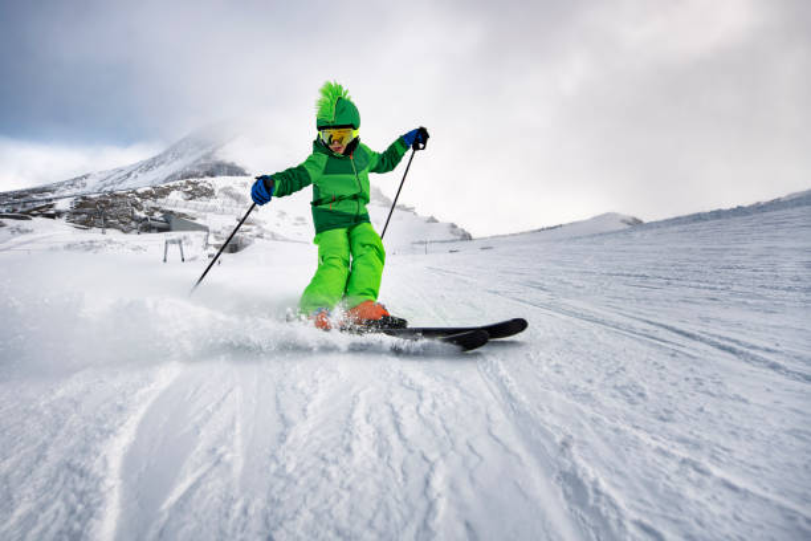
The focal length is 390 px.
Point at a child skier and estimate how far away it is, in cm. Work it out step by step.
Location: (341, 212)
Edge pixels: (335, 82), (346, 324)
Size in the image = √((346 - 335)² + (324 - 82)²) = 242 px
Actual size ≈ 124.7 cm
Distance = focal length × actual size / size in the image = 390 × 124.7 / 242 = 201.0 cm
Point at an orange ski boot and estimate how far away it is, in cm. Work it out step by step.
Location: (371, 317)
Edge pixels: (345, 314), (404, 320)
Size in the image = √((404 - 345)² + (320 - 314)²) = 59 px
Actual size ≈ 26.1 cm
Distance = focal length × actual size / size in the image = 390 × 26.1 / 59 = 172.5 cm
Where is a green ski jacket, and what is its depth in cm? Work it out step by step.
Location: (338, 182)
Edge pixels: (276, 196), (407, 150)
Size in the image = √((407 - 276)² + (196 - 150)²) = 139 px
Actual size ≈ 72.7 cm
Distance = focal length × actual size / size in the image = 390 × 72.7 / 139 = 204.0 cm
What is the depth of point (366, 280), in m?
1.905
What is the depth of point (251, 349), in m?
1.359
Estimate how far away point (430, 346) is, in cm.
136.9
